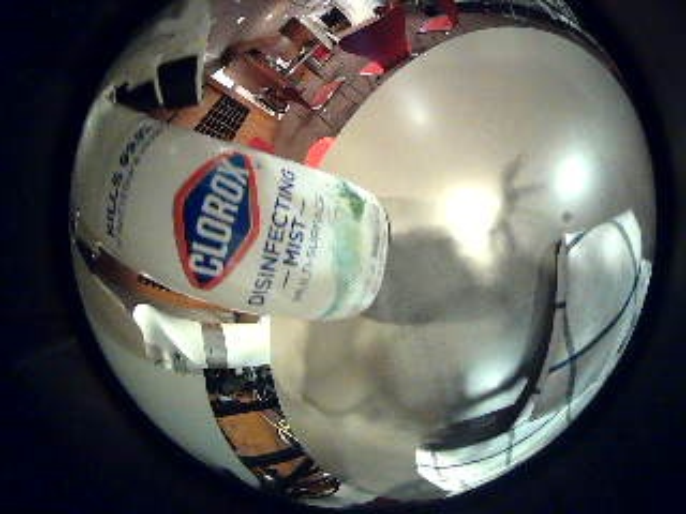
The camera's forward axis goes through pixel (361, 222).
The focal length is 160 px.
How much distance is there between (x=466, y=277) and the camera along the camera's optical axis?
0.288ft

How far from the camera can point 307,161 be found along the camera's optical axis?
3.203 feet

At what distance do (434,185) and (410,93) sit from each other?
142 millimetres

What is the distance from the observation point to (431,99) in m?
0.148

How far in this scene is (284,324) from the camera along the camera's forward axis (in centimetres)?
16.5

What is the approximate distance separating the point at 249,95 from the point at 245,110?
47.7 centimetres

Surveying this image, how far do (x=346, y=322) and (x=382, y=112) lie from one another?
0.784ft

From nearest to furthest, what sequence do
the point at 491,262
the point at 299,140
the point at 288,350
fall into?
the point at 491,262 → the point at 288,350 → the point at 299,140

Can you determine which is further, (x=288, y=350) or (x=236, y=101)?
(x=236, y=101)

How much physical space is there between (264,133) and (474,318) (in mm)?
4489

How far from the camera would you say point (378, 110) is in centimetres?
19.4

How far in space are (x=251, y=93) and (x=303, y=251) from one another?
197.31 inches

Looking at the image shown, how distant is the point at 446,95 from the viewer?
0.139m

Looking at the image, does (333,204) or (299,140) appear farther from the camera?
(299,140)

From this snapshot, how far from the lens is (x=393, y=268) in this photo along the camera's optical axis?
118 millimetres

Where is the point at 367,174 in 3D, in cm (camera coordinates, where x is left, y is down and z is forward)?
(-0.3, -4.3, 16.5)

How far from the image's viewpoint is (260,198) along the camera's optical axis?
0.051 m

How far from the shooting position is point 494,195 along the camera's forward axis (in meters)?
0.092

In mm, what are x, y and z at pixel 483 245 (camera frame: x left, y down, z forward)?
(-76, 19, 88)

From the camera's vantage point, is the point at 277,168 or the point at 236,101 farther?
the point at 236,101

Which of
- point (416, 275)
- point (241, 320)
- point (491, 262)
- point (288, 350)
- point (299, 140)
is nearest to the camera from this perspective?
point (491, 262)

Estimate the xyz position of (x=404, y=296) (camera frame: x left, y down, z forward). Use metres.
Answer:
(-0.028, 0.058, 0.106)

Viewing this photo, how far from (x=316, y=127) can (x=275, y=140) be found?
188.5 centimetres
